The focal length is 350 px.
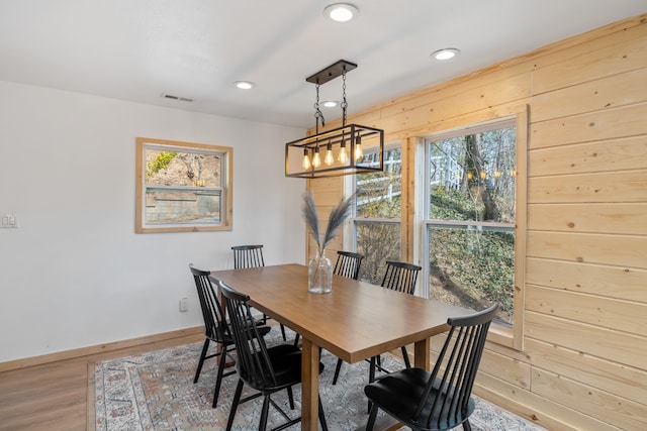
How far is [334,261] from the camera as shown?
415 centimetres

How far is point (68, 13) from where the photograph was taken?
1.89 m

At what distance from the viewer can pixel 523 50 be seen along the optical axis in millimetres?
2281

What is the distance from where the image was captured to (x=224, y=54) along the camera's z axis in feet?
7.80

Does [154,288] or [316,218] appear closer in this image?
[316,218]

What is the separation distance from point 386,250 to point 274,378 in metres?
2.05

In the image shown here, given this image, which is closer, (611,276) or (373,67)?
(611,276)

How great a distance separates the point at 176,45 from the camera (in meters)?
2.25

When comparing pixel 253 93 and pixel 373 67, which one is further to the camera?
pixel 253 93

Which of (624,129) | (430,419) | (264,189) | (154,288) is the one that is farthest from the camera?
(264,189)

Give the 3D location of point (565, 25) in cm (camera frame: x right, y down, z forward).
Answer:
(138, -108, 197)

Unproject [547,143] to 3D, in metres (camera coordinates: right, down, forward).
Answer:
(1.44, -0.46, 2.22)

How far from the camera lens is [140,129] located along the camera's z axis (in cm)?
352

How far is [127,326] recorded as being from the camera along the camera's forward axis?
3.45 meters

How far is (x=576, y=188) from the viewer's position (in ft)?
6.82

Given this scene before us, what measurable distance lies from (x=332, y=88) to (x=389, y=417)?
2.57 meters

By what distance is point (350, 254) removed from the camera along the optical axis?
329 centimetres

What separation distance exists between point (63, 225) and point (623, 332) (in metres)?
4.26

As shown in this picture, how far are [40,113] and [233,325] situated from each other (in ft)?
9.06

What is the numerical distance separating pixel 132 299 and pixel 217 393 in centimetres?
167

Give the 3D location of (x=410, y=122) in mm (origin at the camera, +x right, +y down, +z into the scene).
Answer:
(803, -854, 3176)

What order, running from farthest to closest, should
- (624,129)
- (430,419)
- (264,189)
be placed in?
(264,189), (624,129), (430,419)

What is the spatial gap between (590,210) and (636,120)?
522 millimetres
